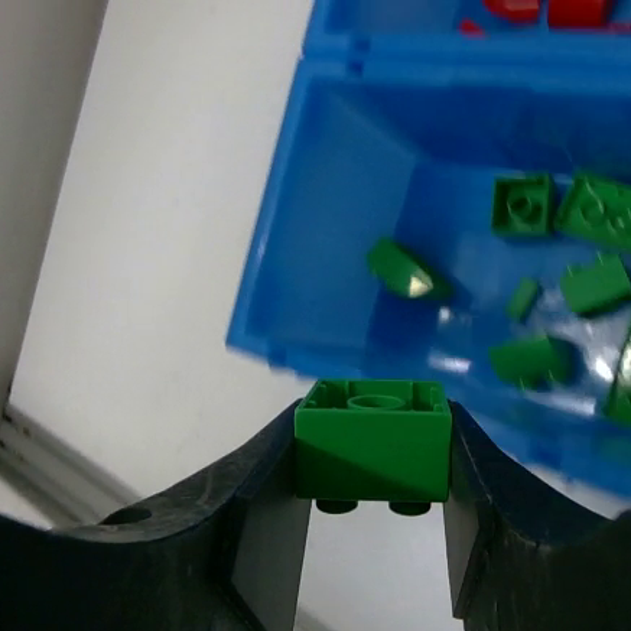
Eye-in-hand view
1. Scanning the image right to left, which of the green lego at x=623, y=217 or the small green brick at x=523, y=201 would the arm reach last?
the small green brick
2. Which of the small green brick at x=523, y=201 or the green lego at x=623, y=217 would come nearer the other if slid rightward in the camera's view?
the small green brick
